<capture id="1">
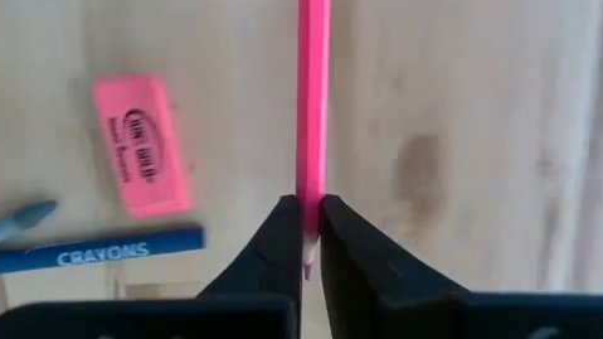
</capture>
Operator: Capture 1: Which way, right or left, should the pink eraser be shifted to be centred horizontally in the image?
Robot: right
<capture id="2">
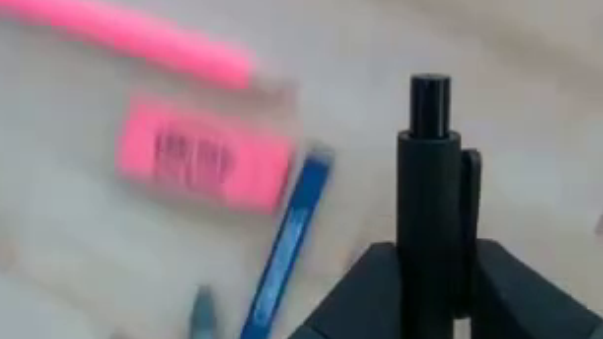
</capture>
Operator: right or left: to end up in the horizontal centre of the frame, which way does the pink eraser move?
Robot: right
